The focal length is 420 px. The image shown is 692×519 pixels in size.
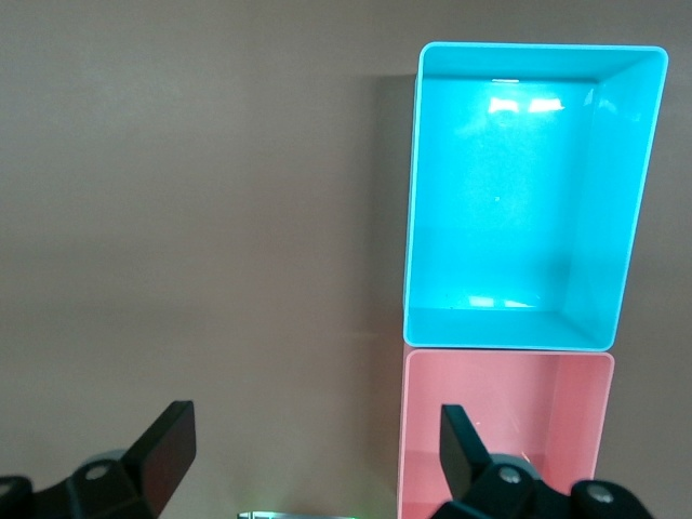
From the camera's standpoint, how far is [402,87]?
50.9 centimetres

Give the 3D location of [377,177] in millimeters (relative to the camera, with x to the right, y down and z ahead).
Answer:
(37, -106, 535)

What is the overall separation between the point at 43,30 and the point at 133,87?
120mm

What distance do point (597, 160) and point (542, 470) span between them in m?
0.46

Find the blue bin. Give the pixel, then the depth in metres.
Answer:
[520,205], 0.538 metres

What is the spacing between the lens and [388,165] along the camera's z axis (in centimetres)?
53.2

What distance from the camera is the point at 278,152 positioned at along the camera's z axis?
0.53 meters

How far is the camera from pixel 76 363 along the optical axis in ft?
1.98

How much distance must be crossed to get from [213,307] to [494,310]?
0.39 metres

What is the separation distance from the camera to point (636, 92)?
439 mm

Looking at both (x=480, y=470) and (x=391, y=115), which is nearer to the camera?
(x=480, y=470)

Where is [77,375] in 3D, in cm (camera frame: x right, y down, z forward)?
(-39.9, 16.8, 60.9)

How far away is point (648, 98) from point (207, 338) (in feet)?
1.97

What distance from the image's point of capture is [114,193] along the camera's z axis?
0.55m

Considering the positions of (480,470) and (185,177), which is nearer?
(480,470)

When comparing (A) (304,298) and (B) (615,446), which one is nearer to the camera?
(A) (304,298)

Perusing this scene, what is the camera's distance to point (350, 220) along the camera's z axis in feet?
1.80

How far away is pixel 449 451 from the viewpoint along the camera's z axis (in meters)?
0.13
